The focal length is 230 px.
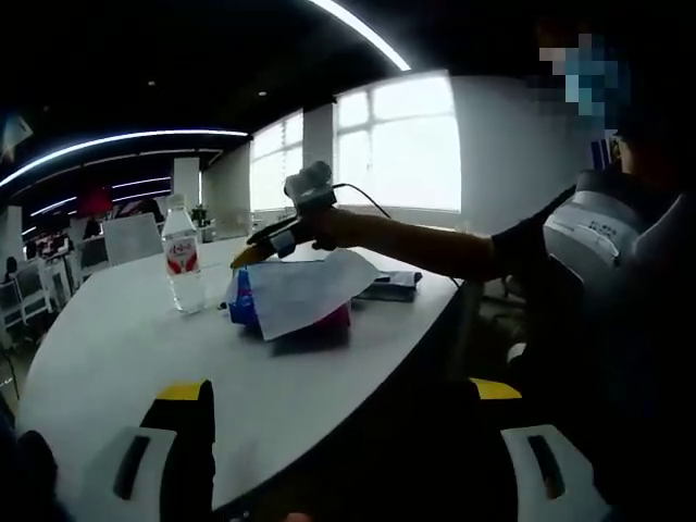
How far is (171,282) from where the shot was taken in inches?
10.65

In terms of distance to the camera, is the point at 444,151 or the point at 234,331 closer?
the point at 234,331

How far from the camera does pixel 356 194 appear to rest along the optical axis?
120.49 inches

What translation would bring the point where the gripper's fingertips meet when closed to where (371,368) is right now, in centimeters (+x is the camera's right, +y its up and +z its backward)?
(2.6, -3.4, -7.0)

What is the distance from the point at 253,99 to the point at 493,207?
4006 millimetres

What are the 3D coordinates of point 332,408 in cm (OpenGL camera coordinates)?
(-1.0, -9.9, -14.9)

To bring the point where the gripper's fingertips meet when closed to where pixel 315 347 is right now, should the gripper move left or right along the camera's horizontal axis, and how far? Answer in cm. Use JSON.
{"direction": "left", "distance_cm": 2.8}

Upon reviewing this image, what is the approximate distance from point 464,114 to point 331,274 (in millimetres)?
2642

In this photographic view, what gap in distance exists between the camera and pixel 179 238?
10.19 inches

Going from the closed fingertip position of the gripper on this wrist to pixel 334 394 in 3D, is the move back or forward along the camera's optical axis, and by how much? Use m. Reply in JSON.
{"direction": "forward", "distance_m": 0.039}

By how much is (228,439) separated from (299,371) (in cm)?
9.2

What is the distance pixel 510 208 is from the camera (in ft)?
5.795

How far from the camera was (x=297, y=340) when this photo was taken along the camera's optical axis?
0.782 ft

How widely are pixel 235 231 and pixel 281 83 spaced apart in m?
2.443

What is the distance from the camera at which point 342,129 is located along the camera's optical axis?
2913mm

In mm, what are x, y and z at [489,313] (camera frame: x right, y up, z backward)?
(1320, -361, -1780)

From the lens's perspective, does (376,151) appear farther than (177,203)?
Yes

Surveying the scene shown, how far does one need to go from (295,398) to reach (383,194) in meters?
2.907

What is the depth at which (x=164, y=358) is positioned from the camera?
0.596 ft

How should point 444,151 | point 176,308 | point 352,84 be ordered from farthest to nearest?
point 352,84, point 444,151, point 176,308

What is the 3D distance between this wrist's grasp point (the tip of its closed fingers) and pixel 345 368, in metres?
0.079

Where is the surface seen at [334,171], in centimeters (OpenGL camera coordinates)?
(-15.6, 148.8, -310.3)

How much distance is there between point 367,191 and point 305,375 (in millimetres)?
3010

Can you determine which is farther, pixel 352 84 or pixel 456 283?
pixel 352 84

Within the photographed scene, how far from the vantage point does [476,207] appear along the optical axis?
201.1cm

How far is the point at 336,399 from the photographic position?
0.157 metres

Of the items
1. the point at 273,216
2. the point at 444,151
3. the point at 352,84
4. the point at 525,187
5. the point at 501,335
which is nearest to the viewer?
the point at 501,335
